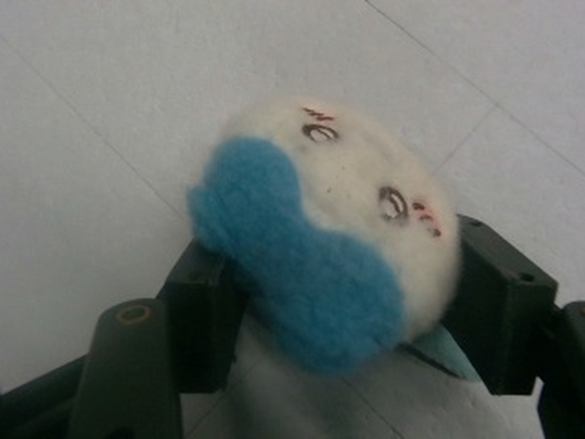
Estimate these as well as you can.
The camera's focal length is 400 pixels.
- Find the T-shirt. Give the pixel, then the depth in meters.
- The camera can't see the T-shirt from here.
- So how far away from us is the small plush toy at (329, 238) in this picture (meters)? Answer in a sentence.
- Its depth is about 0.071 metres.
